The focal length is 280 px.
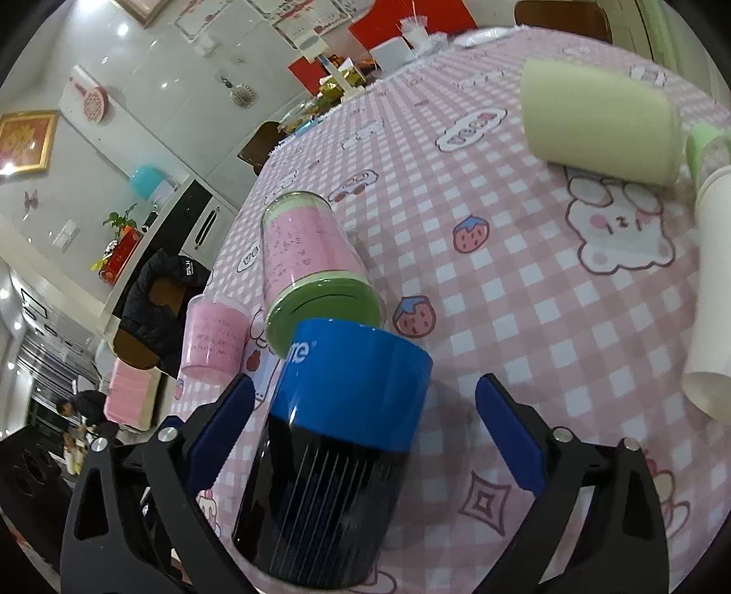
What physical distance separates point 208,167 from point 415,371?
1566mm

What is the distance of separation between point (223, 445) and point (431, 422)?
0.310 ft

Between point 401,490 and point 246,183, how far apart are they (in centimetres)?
154.0

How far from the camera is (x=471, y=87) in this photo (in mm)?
292

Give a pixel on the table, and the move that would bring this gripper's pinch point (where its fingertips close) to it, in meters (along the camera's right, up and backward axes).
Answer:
(526, 283), offset (0.085, 0.044, -0.004)

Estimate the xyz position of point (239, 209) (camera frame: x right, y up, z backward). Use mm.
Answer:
(-711, 511, -1446)

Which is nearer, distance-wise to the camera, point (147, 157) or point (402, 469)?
point (402, 469)

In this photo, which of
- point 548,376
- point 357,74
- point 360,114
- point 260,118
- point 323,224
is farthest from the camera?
point 260,118

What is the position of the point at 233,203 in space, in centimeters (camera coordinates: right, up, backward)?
(-73.8, 53.7, -141.4)

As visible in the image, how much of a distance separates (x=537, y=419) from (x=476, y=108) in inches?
12.79

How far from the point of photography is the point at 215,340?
21.4 cm

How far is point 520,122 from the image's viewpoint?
19.9 cm

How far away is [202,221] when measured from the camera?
1.22 metres

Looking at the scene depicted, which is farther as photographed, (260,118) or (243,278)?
(260,118)

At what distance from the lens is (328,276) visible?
13.2 cm

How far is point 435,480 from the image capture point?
108 millimetres

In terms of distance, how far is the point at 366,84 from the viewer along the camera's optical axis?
2.057 ft

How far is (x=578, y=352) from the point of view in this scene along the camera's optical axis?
0.10m

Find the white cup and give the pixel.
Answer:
(713, 293)
